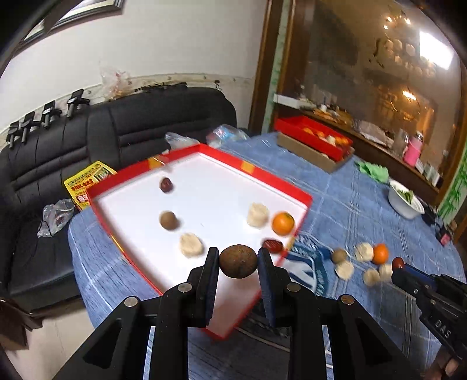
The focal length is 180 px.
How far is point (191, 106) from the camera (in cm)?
104.1
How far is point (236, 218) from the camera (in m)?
0.25
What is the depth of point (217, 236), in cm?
22.1
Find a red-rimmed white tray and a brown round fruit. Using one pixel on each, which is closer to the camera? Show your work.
Red-rimmed white tray: pixel (216, 186), depth ≈ 30.4 cm
Brown round fruit: pixel (237, 260), depth ≈ 11.0 cm
Comparison: 11.0 < 30.4
Closer: brown round fruit
